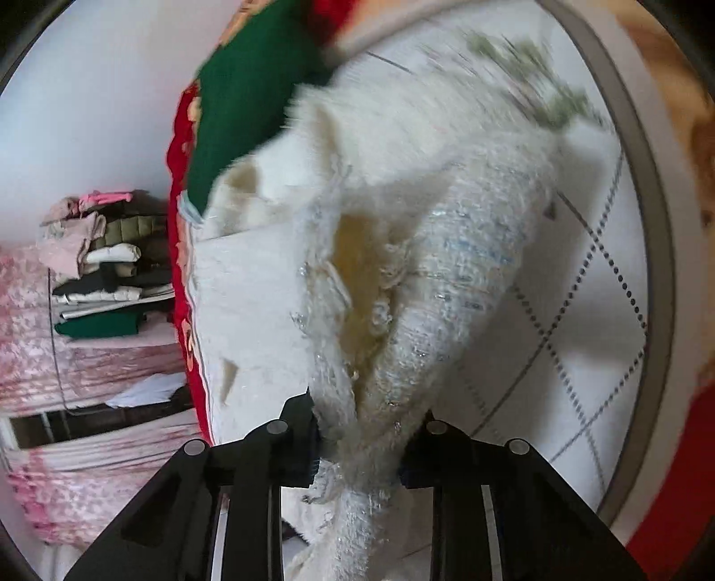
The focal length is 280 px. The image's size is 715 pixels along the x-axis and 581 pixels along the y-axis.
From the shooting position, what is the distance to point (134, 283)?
1.24 metres

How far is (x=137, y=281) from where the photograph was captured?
1259 mm

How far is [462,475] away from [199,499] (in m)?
0.07

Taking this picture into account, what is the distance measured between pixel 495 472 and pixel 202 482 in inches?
3.23

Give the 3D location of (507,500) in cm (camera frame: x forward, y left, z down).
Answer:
(5.1, -4.2, 5.5)

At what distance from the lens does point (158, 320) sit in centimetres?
137.5

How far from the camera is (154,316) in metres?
1.37

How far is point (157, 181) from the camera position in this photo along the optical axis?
1354mm

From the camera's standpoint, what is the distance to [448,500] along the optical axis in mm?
51

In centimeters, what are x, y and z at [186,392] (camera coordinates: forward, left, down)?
(153.1, 119.7, 61.2)

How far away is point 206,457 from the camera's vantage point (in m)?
0.06

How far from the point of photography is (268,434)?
0.07m

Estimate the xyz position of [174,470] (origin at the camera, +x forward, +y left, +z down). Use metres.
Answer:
(0.053, 0.053, 0.048)

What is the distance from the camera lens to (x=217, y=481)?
0.06 metres
